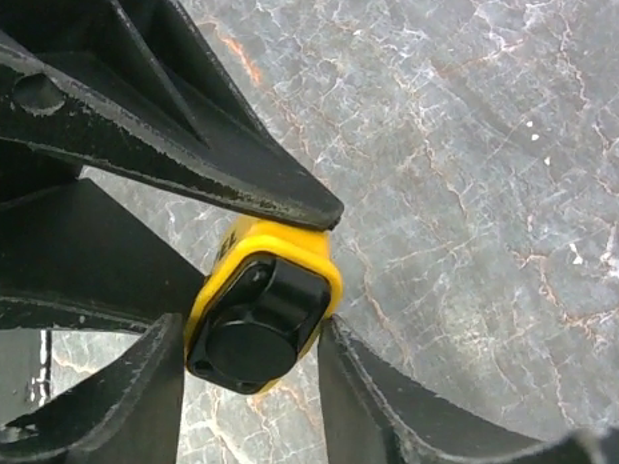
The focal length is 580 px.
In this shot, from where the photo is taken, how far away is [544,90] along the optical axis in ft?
0.904

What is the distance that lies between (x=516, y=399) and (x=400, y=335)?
0.053 metres

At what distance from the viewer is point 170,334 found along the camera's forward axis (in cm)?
12.4

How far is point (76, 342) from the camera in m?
0.332

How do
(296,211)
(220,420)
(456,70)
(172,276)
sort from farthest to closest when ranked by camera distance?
(456,70) > (220,420) > (172,276) > (296,211)

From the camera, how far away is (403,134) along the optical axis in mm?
297

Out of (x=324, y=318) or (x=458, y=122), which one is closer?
(x=324, y=318)

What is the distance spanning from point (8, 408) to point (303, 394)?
19.7 centimetres

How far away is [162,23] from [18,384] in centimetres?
27.4

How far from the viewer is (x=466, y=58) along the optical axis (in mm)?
299

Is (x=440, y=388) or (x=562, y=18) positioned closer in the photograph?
(x=440, y=388)

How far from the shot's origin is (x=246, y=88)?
35.4 cm

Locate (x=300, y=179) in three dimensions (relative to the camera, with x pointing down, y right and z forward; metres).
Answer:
(-0.014, -0.003, 0.153)

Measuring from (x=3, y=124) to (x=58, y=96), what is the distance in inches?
0.47

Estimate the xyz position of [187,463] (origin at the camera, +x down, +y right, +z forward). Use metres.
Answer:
(0.113, -0.060, 0.272)

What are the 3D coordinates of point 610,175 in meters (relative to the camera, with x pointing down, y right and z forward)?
(-0.023, 0.123, 0.249)

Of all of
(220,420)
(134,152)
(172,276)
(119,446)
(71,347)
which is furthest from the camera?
(71,347)

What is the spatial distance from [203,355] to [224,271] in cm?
2.3

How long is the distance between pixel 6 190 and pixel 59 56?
1.90 inches

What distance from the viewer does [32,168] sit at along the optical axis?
16.5 cm

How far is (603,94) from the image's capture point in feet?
0.866

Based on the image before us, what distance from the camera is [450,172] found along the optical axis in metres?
0.278

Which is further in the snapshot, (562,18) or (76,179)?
(562,18)
